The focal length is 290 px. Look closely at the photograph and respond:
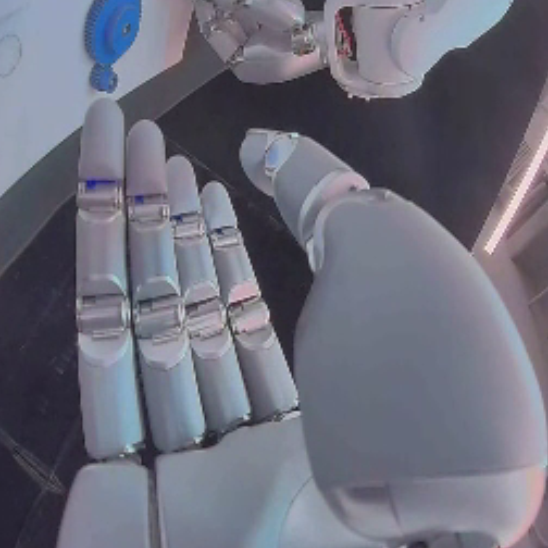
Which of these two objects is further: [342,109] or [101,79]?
[342,109]

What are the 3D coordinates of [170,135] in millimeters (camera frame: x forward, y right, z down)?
(941, -365, -375)

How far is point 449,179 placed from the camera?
1.001 metres

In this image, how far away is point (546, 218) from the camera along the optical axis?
1991 mm

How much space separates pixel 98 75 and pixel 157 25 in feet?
0.317

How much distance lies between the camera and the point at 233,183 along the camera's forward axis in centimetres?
102.5

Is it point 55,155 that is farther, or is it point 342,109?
point 342,109

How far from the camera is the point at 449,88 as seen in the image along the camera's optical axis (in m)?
0.857

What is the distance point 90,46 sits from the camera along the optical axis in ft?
0.600

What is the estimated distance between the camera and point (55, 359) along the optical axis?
0.577m

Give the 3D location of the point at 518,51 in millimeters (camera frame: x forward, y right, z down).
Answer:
(756, 956, -700)

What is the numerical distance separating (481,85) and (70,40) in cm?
123.3

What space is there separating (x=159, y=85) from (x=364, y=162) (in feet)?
2.713

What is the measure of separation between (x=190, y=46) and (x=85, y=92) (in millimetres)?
198

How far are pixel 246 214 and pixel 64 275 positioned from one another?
582mm

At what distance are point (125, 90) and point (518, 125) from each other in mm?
1354

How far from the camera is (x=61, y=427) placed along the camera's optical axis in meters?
0.539

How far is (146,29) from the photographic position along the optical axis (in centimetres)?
25.0

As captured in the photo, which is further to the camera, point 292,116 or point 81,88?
point 292,116

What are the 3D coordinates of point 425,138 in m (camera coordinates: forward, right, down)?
(0.945, 0.558, -0.403)

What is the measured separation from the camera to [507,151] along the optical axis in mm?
922
